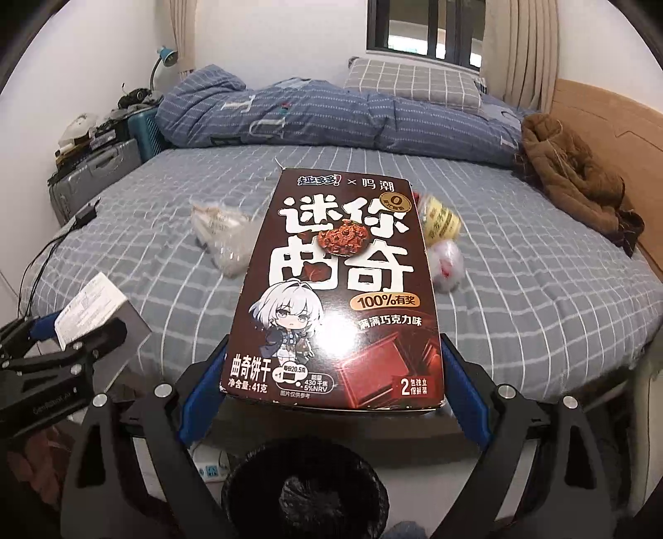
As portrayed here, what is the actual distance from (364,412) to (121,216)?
67.1cm

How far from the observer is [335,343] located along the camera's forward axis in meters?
0.099

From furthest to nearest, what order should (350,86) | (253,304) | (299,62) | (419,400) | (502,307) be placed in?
(299,62), (350,86), (502,307), (253,304), (419,400)

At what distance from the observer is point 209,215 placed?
1.120 feet

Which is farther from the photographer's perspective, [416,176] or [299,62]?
[299,62]

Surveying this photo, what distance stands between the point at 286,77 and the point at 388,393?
147.5cm

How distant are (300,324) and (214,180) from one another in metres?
0.644

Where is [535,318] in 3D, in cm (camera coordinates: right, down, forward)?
(27.2, 6.6, 27.0)

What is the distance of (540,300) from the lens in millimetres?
291

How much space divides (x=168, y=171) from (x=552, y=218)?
122.2 cm

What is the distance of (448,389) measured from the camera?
8.8 cm

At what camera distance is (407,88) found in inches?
33.09

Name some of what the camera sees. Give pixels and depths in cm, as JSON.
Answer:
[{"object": "brown cookie box", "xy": [340, 290], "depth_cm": 11.4}]

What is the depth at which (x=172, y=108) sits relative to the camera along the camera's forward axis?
2.583 ft

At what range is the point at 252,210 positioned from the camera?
44.8cm

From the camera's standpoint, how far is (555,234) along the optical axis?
438 millimetres

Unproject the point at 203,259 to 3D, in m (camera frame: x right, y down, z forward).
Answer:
(-0.195, -0.015, 0.334)

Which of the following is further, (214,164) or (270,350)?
(214,164)
